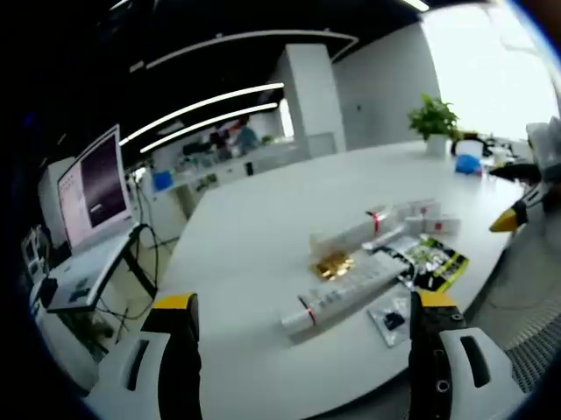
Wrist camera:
spatial distance the surface at (181, 116) to the surface at (187, 216): 368 cm
the surface at (181, 116) observed depth: 406 cm
the surface at (299, 282) depth: 27 cm
which farther the surface at (187, 216) vs the surface at (345, 111): the surface at (345, 111)
the surface at (345, 111) distance from the surface at (393, 235): 356 cm
z offset the surface at (181, 187) from the surface at (393, 235): 236 cm
the surface at (157, 150) range from camera: 408 cm
est. distance the surface at (299, 282) to the surface at (181, 187): 316 cm
